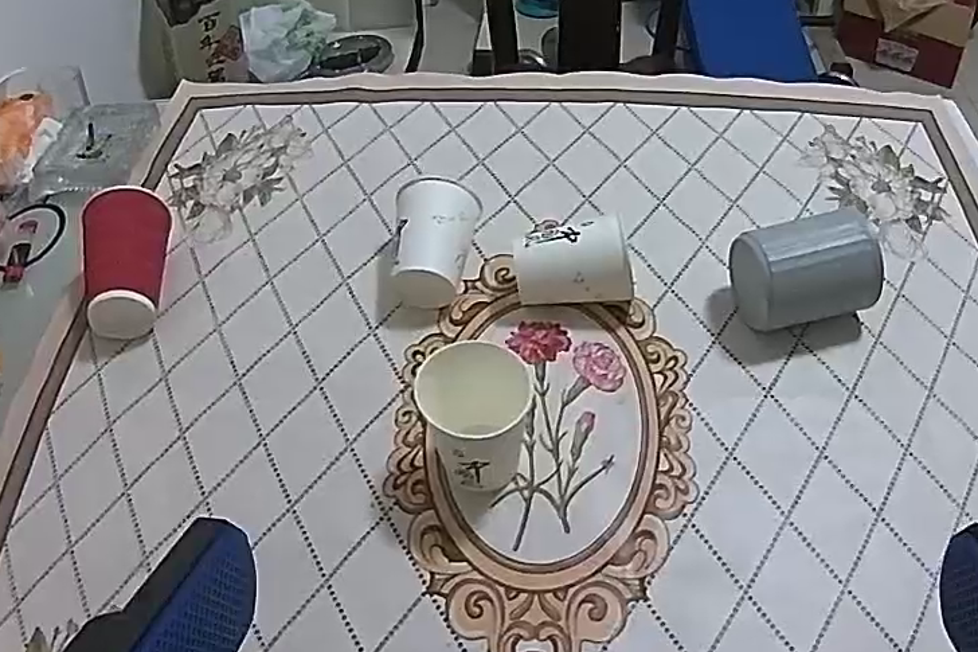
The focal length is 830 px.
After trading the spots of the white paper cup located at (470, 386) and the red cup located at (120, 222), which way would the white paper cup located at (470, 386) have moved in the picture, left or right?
left
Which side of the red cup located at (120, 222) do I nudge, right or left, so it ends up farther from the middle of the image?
right
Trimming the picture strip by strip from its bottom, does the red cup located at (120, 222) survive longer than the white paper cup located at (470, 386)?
yes
